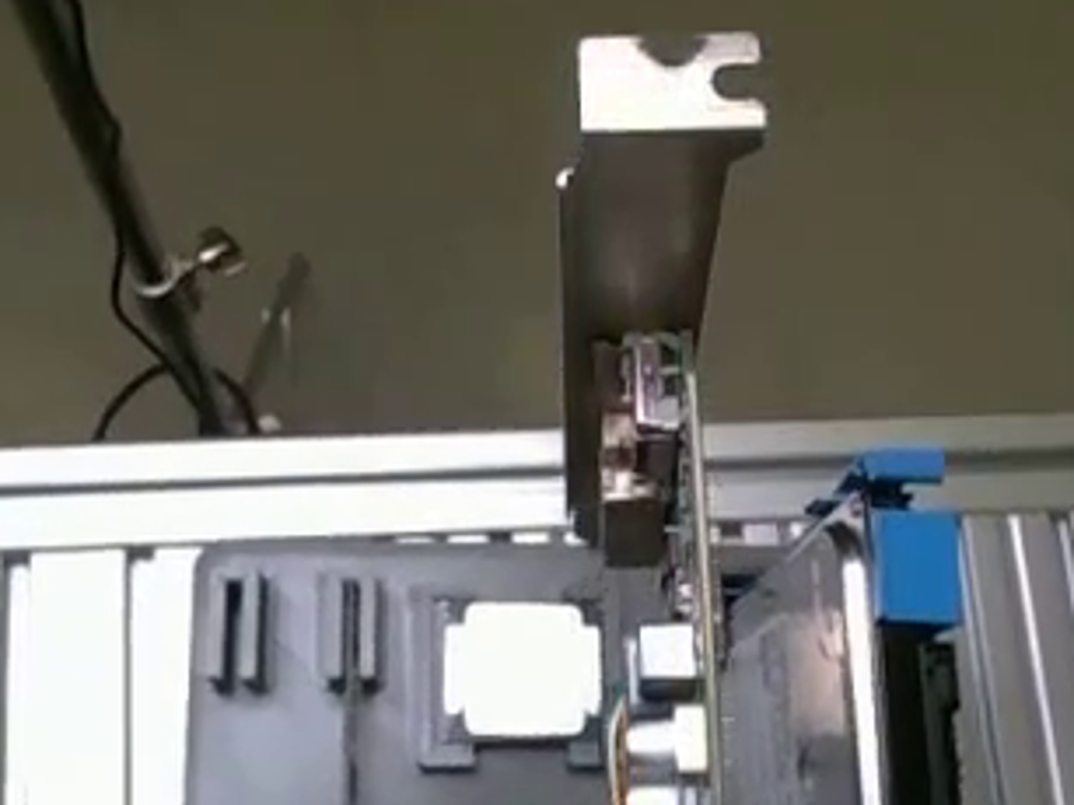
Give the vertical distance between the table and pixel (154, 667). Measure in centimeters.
0.0
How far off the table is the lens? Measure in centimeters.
44.8
